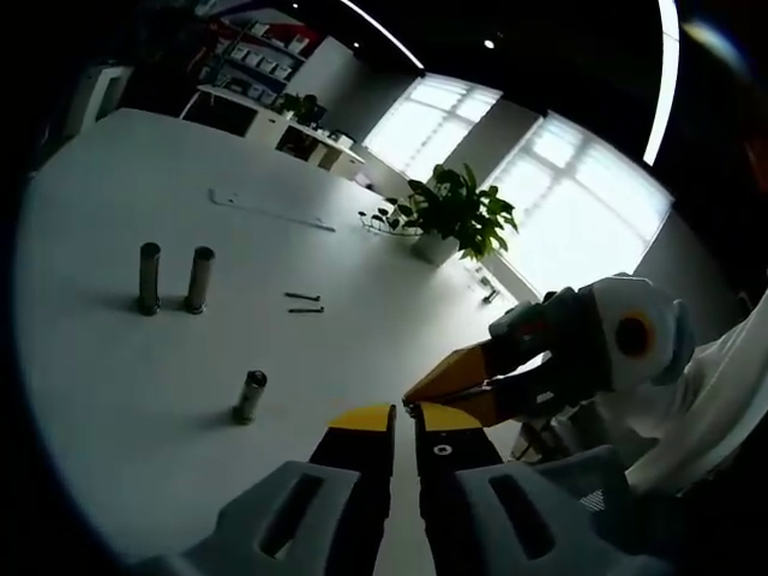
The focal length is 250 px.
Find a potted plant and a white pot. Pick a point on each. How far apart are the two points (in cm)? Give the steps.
Potted plant: at (454, 216), depth ≈ 78.4 cm
White pot: at (430, 246), depth ≈ 85.3 cm
Gap across the image ≈ 11.4 cm
Depth gap = 85.3 - 78.4 = 6.9 cm
Distance = √(gap across the image² + depth gap²) = √(11.4² + 6.9²) = 13.3 cm
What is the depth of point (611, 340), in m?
0.111
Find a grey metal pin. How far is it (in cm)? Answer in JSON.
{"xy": [204, 255], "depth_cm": 16.8}
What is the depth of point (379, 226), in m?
0.830
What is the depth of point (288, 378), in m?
0.217
